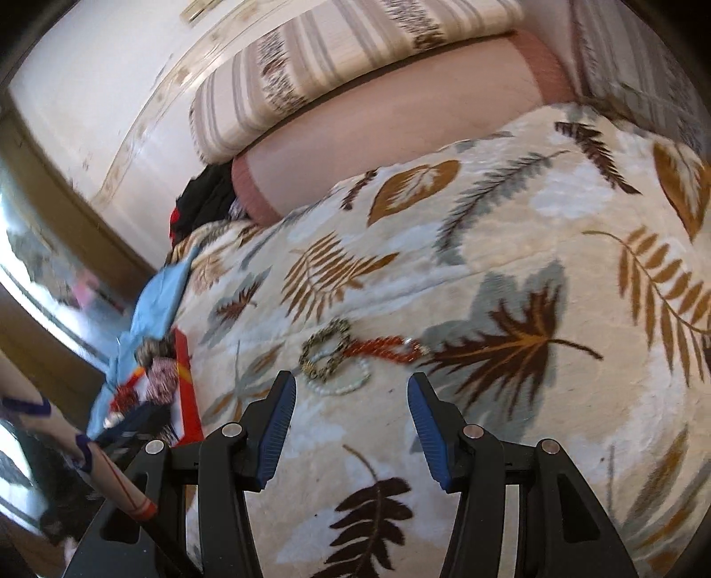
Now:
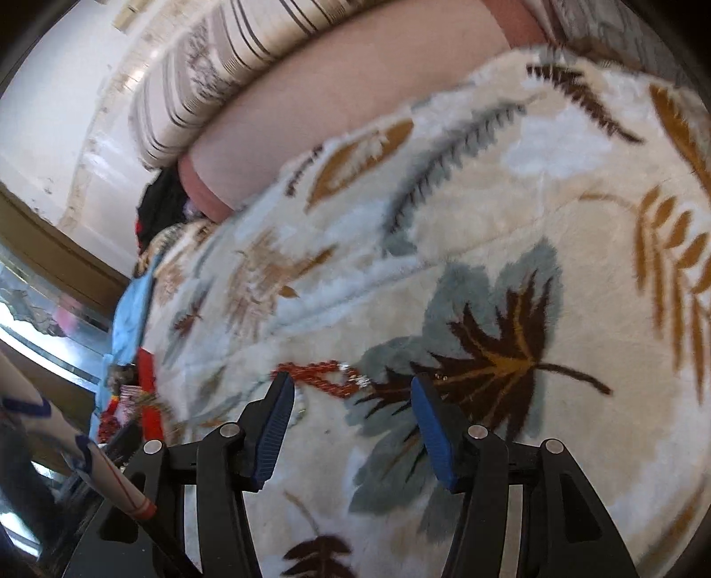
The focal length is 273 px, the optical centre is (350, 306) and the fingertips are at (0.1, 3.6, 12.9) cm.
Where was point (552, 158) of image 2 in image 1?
[567, 203]
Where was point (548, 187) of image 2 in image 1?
[562, 224]
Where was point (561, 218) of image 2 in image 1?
[569, 245]
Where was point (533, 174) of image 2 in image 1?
[552, 215]
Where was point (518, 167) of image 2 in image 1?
[542, 209]
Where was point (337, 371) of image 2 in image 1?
[401, 344]
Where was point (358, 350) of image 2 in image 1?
[420, 328]
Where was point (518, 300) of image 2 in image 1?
[537, 298]
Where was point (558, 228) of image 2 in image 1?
[567, 253]
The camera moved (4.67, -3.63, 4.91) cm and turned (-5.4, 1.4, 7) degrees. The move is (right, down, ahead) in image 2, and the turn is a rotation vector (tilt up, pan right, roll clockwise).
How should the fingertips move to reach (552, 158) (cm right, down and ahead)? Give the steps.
Same point in image 1: (567, 203)
Lens distortion: too large to triangulate
Estimated depth ≈ 13.6 cm
Right of the camera ≈ 14.7 cm
Down from the camera ≈ -10.8 cm
Offset = (right, down, depth) - fingertips = (14.7, -10.8, 13.6) - (0.1, 3.6, 12.9) = (14.6, -14.4, 0.7) cm
Between the fingers? no
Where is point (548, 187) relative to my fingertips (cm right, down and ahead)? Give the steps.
Same point in image 1: (562, 224)
Lens distortion: too large to triangulate
Estimated depth ≈ 13.2 cm
Right of the camera ≈ 13.0 cm
Down from the camera ≈ -7.8 cm
Offset = (right, down, depth) - fingertips = (13.0, -7.8, 13.2) - (0.1, 3.6, 12.9) = (12.9, -11.4, 0.3) cm
Between the fingers? no
